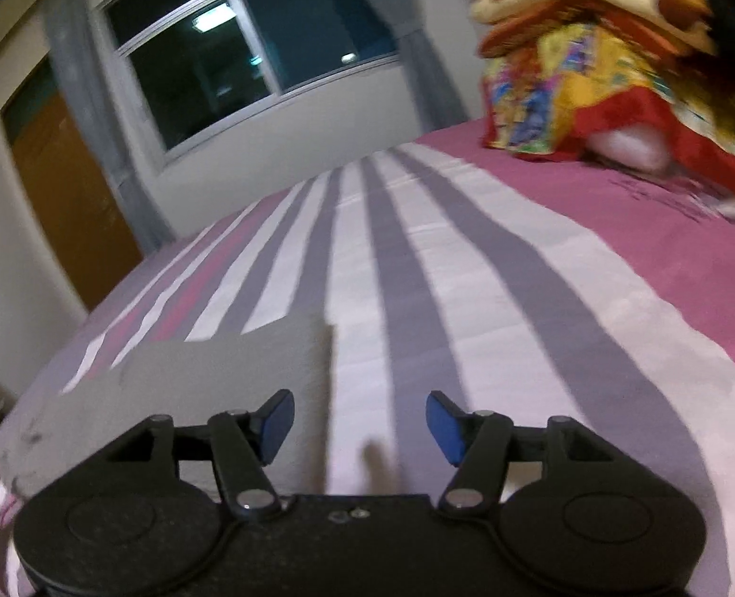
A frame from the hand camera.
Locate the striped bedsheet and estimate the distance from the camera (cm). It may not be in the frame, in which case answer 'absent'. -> column 466, row 287, 28.0 centimetres
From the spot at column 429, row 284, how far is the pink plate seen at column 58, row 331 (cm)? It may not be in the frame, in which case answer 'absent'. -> absent
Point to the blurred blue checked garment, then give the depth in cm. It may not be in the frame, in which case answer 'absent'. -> absent
